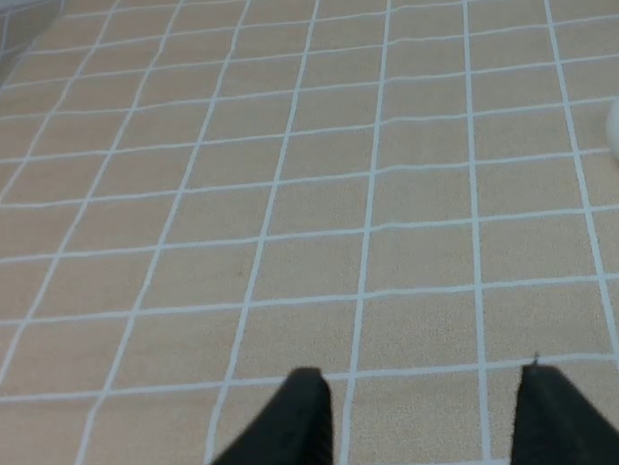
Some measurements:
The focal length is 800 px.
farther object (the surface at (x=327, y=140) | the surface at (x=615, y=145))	The surface at (x=327, y=140)
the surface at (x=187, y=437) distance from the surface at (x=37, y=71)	12.2 inches
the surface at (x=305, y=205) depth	14.6 inches
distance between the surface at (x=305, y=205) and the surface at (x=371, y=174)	1.3 inches
